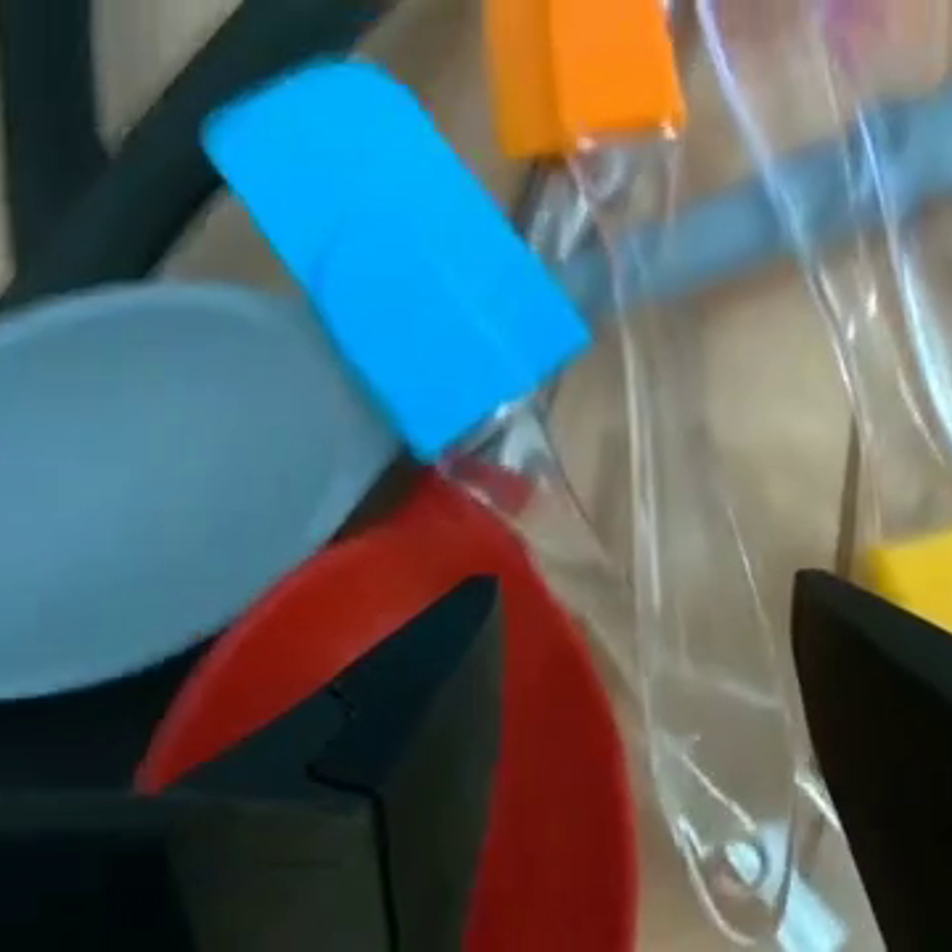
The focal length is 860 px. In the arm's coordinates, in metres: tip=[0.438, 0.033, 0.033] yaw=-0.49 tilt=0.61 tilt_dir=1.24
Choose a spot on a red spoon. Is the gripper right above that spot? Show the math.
Red spoon: pixel (554, 900)
Going straight down, the gripper lands at: (668, 633)
Gap right in the picture ~ -0.017 m
Gap up in the picture ~ -0.038 m
Picture right, in the arm's axes = (cos(yaw), sin(yaw)) = (cos(-0.49), sin(-0.49)) = (0.882, -0.471)
Picture up, in the arm's axes = (-sin(yaw), cos(yaw)) = (0.471, 0.882)
Move = gap right * picture right + gap up * picture up = -0.017 * (0.882, -0.471) + (-0.038) * (0.471, 0.882) = (-0.033, -0.026) m
Target = tip + move = (0.438, 0.033) + (-0.033, -0.026) = (0.405, 0.007) m
Distance to move = sqrt((-0.033)**2 + (-0.026)**2) = 0.042 m
Lined up (within 0.02 m)? 0.042 >= 0.02, so no
